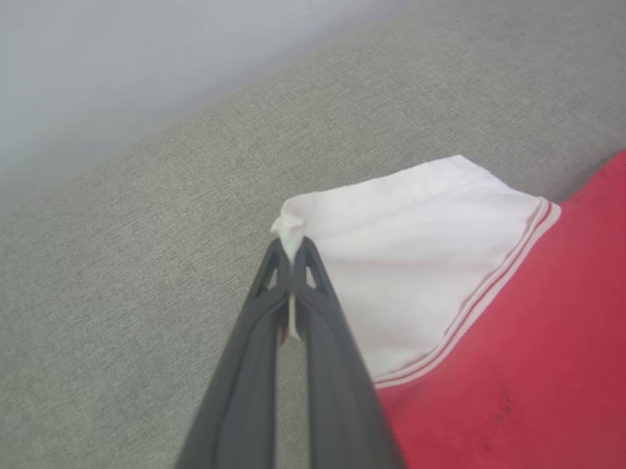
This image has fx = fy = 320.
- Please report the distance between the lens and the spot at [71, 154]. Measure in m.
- about 0.379 metres
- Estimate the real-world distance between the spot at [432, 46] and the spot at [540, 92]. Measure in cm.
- about 10.5 centimetres
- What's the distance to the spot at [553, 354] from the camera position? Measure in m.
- about 0.195 metres
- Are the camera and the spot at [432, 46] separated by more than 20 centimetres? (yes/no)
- yes
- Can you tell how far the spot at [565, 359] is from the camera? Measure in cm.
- about 19.4 centimetres
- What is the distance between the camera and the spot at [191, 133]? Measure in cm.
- about 27.3 centimetres
